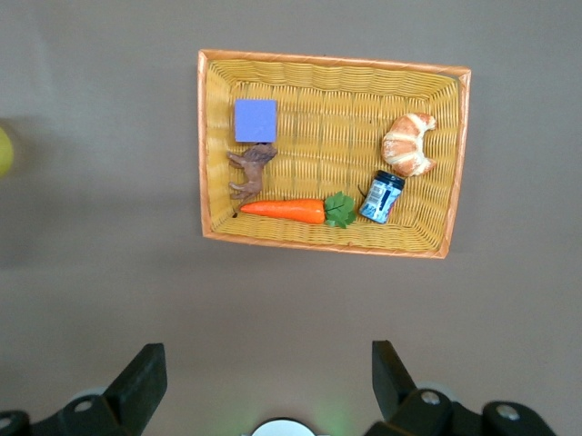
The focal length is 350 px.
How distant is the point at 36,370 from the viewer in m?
0.699

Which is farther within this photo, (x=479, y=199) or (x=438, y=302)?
(x=438, y=302)

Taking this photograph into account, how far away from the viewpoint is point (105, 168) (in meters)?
0.609

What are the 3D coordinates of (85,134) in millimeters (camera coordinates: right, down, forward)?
(-355, -145, 598)

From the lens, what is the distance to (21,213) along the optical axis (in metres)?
0.632

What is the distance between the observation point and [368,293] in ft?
2.072

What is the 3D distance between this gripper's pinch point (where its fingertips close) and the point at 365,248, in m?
0.412

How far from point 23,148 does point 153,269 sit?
12.07 inches

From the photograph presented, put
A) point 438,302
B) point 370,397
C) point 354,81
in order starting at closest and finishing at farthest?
point 354,81, point 438,302, point 370,397

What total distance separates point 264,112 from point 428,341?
1.637ft

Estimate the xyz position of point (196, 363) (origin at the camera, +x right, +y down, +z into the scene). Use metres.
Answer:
(-0.186, 0.279, 0.677)

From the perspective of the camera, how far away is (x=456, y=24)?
0.536 m

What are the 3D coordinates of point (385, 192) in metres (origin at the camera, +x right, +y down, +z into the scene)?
(0.145, -0.043, 0.554)

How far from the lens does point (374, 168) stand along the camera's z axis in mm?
582

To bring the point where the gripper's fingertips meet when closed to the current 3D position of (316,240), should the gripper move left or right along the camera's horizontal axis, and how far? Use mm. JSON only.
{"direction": "right", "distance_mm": 47}

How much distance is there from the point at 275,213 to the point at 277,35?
0.928 ft

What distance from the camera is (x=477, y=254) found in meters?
0.609

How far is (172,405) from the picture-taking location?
700 millimetres

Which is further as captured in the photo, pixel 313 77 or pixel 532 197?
pixel 532 197

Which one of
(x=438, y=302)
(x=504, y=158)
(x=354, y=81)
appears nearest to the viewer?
(x=354, y=81)

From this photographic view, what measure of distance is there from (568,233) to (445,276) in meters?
0.217

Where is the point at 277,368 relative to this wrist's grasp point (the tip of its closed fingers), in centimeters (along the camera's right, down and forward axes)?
(-1.9, 22.5, 50.6)

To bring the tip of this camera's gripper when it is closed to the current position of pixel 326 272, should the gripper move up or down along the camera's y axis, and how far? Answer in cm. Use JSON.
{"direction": "down", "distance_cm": 3.4}

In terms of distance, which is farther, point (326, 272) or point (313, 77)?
point (326, 272)

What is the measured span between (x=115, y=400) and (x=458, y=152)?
52.9cm

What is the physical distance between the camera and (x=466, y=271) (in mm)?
616

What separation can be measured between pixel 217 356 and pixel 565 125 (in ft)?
2.366
